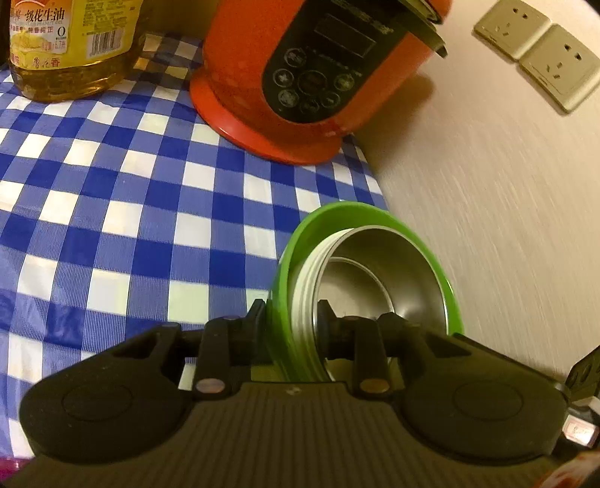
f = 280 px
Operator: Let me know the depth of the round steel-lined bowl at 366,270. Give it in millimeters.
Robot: 200mm
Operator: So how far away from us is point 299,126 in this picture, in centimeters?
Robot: 23.8cm
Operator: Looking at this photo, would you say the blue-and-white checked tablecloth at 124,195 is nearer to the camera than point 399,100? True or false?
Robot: true
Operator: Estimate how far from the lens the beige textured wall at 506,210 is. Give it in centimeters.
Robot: 21.4cm
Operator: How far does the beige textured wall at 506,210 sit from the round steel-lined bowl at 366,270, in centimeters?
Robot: 16.5cm
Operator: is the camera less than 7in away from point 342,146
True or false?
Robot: false
